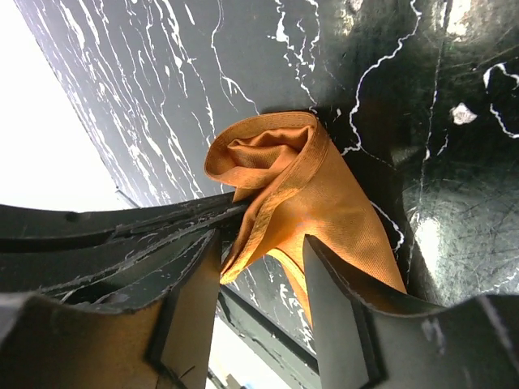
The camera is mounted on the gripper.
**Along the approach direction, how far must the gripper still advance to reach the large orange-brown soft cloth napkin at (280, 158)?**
The large orange-brown soft cloth napkin at (280, 158) lies ahead of the gripper tips, along the gripper axis, by 2.6 centimetres.

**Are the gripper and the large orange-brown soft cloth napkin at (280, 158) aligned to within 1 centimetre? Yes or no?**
No.

